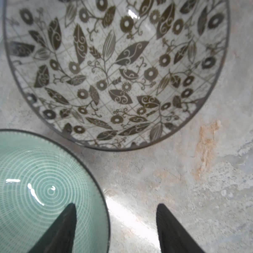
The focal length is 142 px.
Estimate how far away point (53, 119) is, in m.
0.08
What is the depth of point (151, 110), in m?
0.10
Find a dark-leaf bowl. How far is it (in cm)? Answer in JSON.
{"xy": [116, 72], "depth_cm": 11.9}
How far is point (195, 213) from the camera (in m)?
0.15
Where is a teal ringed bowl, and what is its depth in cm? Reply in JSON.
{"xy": [6, 186], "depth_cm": 12.7}
